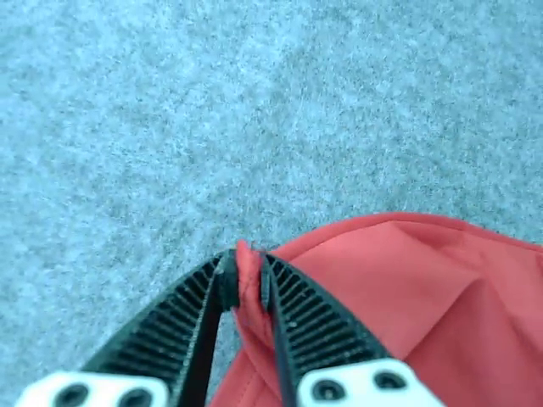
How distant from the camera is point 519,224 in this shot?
0.176 meters

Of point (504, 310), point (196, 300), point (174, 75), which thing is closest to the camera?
point (196, 300)

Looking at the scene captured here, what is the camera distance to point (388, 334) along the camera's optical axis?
14.5 centimetres

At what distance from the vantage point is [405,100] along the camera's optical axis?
0.189 m

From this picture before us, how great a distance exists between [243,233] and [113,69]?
97 millimetres

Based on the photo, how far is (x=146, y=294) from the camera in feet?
0.518

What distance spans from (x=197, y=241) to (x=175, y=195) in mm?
22

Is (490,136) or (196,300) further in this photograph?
(490,136)

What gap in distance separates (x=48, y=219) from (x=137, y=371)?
107 millimetres

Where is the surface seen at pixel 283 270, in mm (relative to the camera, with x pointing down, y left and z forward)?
(22, -7, 117)

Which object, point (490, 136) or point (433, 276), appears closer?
point (433, 276)

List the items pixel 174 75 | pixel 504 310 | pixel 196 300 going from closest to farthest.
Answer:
pixel 196 300 → pixel 504 310 → pixel 174 75

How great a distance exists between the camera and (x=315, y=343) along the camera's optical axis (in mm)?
86

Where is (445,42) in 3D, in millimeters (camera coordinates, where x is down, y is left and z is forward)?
(-79, -94, 198)

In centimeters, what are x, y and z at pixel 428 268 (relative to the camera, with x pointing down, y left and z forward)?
(2.7, -6.5, 15.1)

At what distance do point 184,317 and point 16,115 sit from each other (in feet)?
0.435

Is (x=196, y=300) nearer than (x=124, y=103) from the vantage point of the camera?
Yes

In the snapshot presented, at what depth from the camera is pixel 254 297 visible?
12.7 cm

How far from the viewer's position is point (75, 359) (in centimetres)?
15.1

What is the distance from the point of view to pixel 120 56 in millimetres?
180

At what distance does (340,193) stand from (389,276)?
43 millimetres

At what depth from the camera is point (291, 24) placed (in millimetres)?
192

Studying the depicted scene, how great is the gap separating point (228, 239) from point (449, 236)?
9.1cm
